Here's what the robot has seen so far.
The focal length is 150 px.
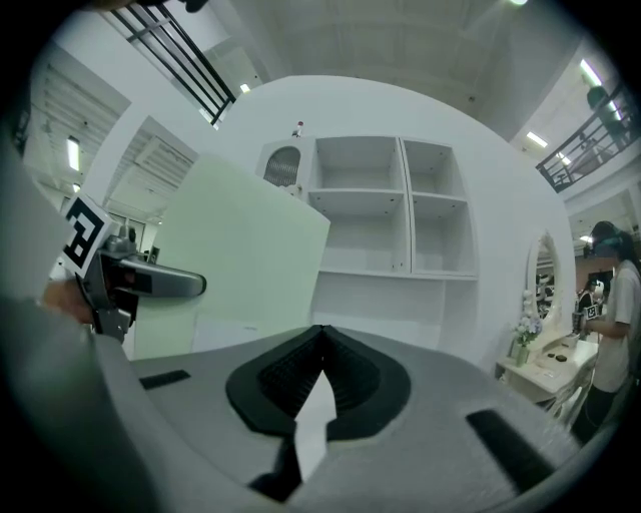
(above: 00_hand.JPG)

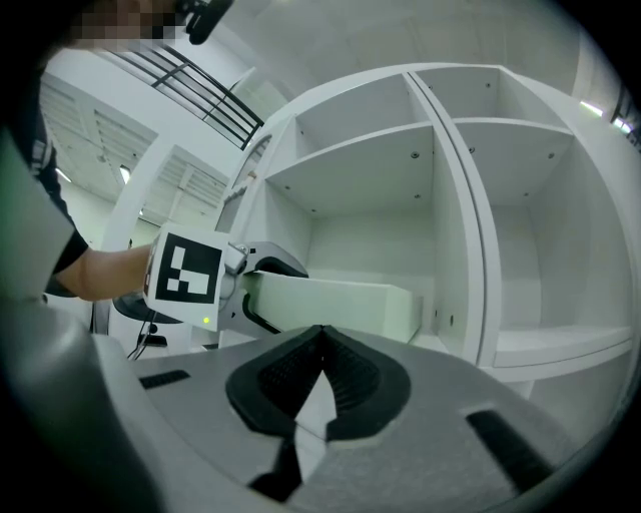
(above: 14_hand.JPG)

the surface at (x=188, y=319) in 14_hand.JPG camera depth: 95 mm
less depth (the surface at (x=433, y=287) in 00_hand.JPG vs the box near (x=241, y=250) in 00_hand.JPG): The box near (x=241, y=250) in 00_hand.JPG
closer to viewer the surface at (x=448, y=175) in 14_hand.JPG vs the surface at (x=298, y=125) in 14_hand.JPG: The surface at (x=448, y=175) in 14_hand.JPG
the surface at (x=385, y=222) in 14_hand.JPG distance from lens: 405 mm
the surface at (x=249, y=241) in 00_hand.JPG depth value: 181 mm
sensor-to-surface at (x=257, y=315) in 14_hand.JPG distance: 179 mm
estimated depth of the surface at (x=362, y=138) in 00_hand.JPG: 617 mm
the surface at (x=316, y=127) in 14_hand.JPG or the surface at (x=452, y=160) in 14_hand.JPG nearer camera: The surface at (x=452, y=160) in 14_hand.JPG
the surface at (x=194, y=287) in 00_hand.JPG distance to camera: 130 mm
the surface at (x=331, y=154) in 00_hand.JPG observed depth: 752 mm
